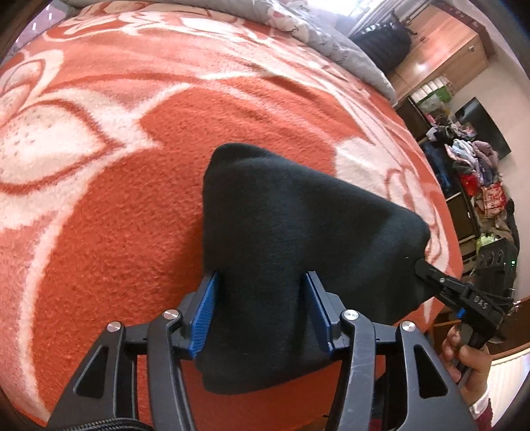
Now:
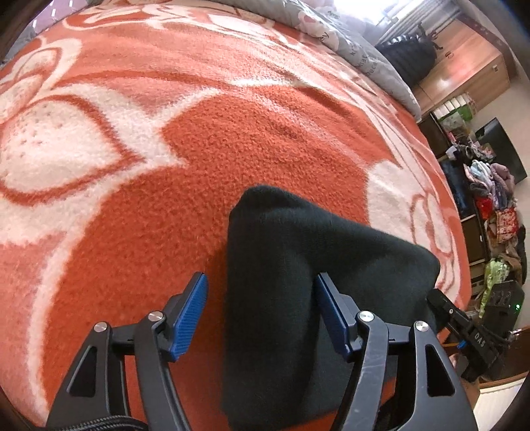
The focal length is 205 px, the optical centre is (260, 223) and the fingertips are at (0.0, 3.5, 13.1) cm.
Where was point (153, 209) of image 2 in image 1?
[133, 183]
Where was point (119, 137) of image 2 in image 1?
[102, 129]
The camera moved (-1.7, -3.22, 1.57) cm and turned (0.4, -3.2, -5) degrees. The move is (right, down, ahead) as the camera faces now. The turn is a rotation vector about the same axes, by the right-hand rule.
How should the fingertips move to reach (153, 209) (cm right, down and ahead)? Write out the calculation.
Match in image 1: (133, 183)
Lens distortion: too large to triangulate
Estimated depth ≈ 14.5 cm
Right of the camera ≈ -8.3 cm
Down from the camera ≈ -1.1 cm
Offset = (right, down, depth) - fingertips = (-8.3, -1.1, 14.5) - (0.0, 3.5, 13.1) = (-8.3, -4.6, 1.4) cm
Between the fingers? no
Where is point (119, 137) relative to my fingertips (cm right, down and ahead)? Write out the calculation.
Match in image 1: (102, 129)
Lens distortion: too large to triangulate
Estimated depth ≈ 15.1 cm
Right of the camera ≈ -13.6 cm
Down from the camera ≈ -8.3 cm
Offset = (right, down, depth) - fingertips = (-13.6, -8.3, 15.1) - (0.0, 3.5, 13.1) = (-13.6, -11.8, 2.0) cm
Between the fingers? no
